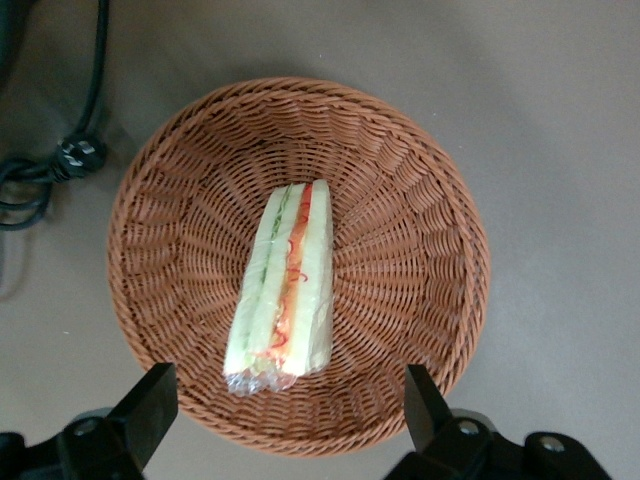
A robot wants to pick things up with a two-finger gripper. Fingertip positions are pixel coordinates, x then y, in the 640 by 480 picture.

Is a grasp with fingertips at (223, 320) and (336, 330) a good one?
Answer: Yes

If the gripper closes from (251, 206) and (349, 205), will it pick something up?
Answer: No

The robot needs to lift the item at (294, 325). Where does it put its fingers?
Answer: [[218, 326], [340, 311]]

